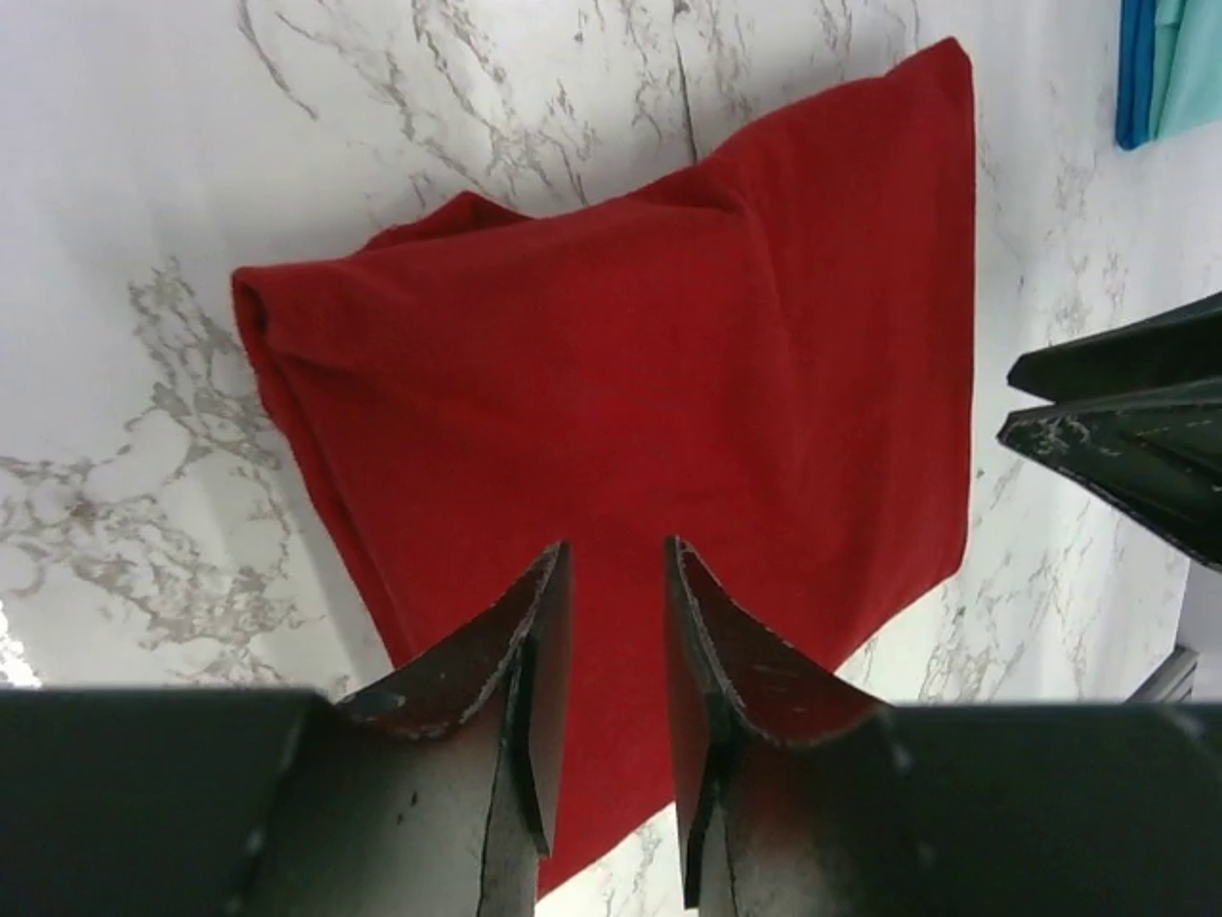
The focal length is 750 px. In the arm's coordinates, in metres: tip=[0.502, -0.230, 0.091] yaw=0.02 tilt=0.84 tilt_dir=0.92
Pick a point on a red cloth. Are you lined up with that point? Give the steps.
Red cloth: at (718, 354)
Where the gripper would land if it went straight down: (496, 492)
Error right in the picture ≈ 0.067 m
Error up in the picture ≈ 0.031 m
Picture right, in the arm's axes = (cos(yaw), sin(yaw)) = (cos(0.02), sin(0.02)) = (1.000, 0.020)
Picture up, in the arm's axes = (-sin(yaw), cos(yaw)) = (-0.020, 1.000)
Move = error right · picture right + error up · picture up = 0.067 · (1.000, 0.020) + 0.031 · (-0.020, 1.000) = (0.066, 0.032) m
Target = tip + move = (0.502, -0.230) + (0.066, 0.032) = (0.568, -0.198) m
Distance to move = √(0.066² + 0.032²) = 0.073 m
Lined up (within 0.02 m)? 0.073 ≥ 0.02, so no
